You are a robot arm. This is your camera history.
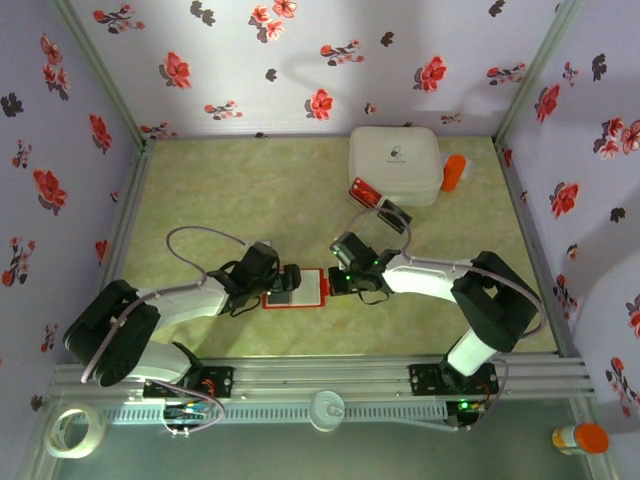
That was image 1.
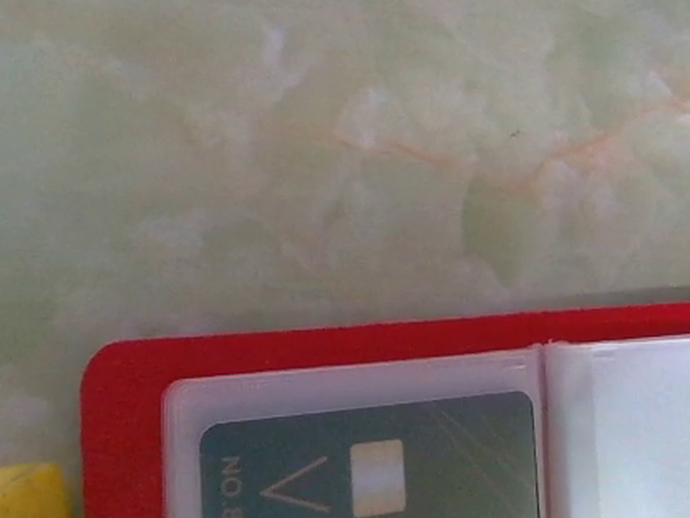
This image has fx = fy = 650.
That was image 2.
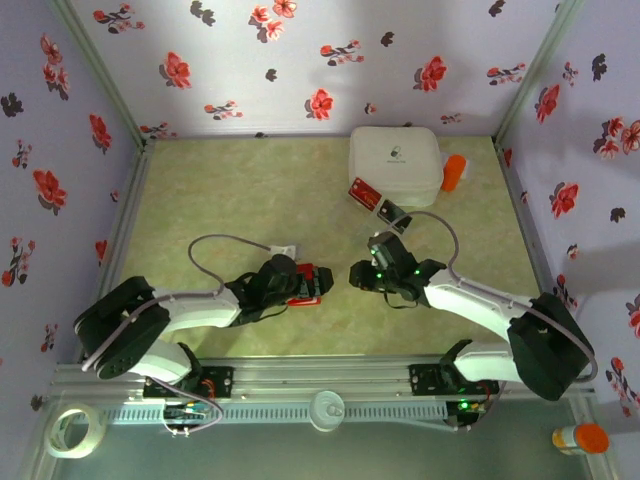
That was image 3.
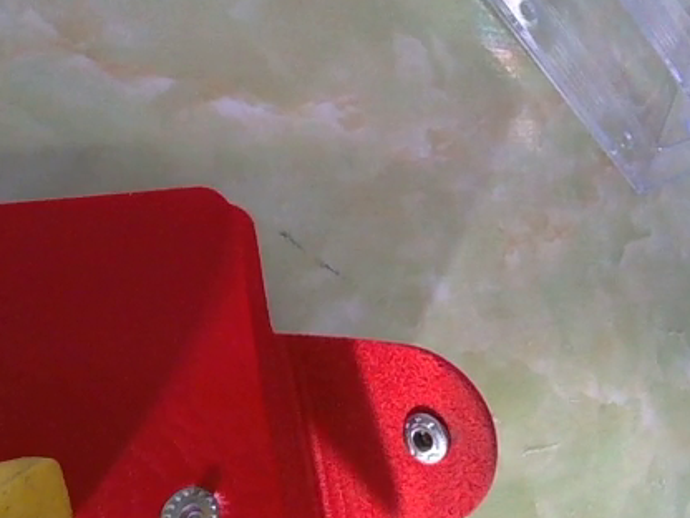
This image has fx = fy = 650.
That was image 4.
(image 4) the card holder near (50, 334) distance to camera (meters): 0.103
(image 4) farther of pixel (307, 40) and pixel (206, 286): pixel (307, 40)
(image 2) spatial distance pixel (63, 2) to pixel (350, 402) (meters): 0.078
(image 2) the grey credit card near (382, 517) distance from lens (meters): 0.102
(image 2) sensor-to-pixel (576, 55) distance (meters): 0.129
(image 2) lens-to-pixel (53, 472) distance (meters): 0.095
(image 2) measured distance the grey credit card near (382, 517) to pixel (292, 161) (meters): 0.059
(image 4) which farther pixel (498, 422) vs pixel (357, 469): pixel (498, 422)
